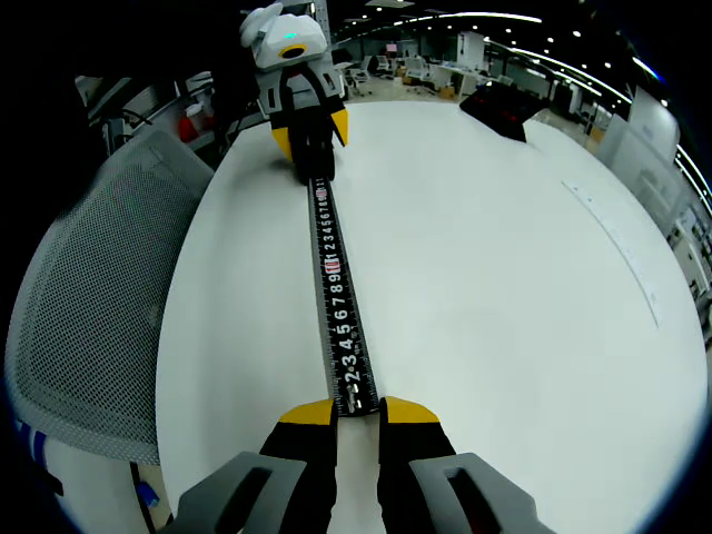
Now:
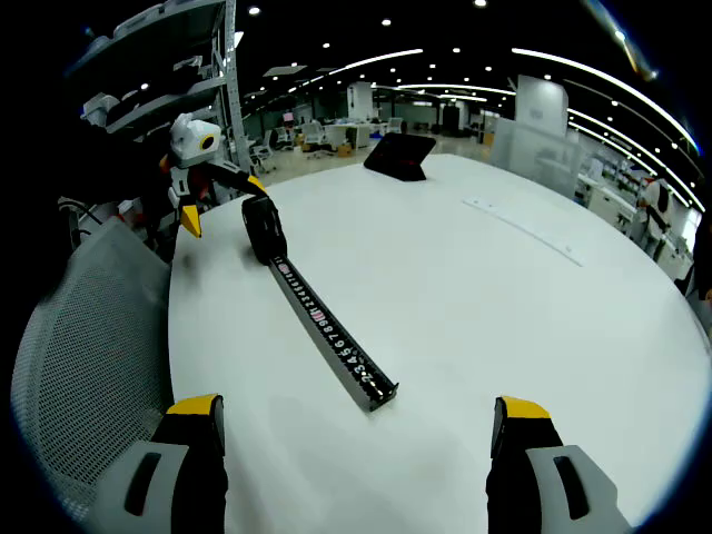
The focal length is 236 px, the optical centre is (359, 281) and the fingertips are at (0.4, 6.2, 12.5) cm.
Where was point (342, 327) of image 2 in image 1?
[352, 293]
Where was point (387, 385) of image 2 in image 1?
[371, 400]
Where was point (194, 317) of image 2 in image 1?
[211, 234]
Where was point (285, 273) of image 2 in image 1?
[320, 199]
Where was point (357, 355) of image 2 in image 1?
[355, 340]
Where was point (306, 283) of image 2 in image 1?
[337, 218]
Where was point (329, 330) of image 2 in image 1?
[337, 291]
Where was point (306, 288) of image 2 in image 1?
[335, 225]
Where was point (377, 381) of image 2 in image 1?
[362, 389]
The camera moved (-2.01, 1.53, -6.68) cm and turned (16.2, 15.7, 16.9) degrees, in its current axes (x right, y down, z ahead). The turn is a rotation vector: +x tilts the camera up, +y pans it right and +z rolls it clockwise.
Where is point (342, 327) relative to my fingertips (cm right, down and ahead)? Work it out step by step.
Same point in image 1: (352, 293)
Lens distortion: small
With the camera's turn undone = (352, 293) rotated by (-16.2, -15.7, -16.9) degrees = (298, 376)
Shift in y = 376 − 327 = 49 px
Pixels from centre = 376 − 281 = 95 px
Depth = (focal length × move down − pixels from centre × move ahead) / shift = (236 × 1.53 − 95 × (-6.68)) / 49 = (361.08 − (-634.6)) / 49 = 995.68 / 49 = 20.3 cm
Right of the camera = (x − centre x) × depth / focal length = (342 − 359) × 20.3 / 236 = -1.5 cm
Down from the camera = (y − centre y) × depth / focal length = (327 − 281) × 20.3 / 236 = 4.0 cm
Offset = (right, down, depth) − fingertips = (-1.5, 4.0, 20.3) − (0.4, 6.2, 12.5) = (-1.9, -2.2, 7.8) cm
Between the fingers? no
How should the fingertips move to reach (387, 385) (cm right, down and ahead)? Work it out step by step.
Same point in image 1: (371, 400)
Lens distortion: small
With the camera's turn undone = (371, 400) rotated by (-16.2, -15.7, -16.9) degrees = (355, 500)
Shift in y = 500 − 385 = 115 px
Pixels from centre = 500 − 281 = 219 px
Depth = (focal length × move down − pixels from centre × move ahead) / shift = (236 × 1.53 − 219 × (-6.68)) / 115 = (361.08 − (-1462.92)) / 115 = 1824 / 115 = 15.9 cm
Right of the camera ≈ 2.0 cm
Down from the camera ≈ 7.5 cm
Offset = (right, down, depth) − fingertips = (2.0, 7.5, 15.9) − (0.4, 6.2, 12.5) = (1.6, 1.3, 3.4) cm
Between the fingers? no
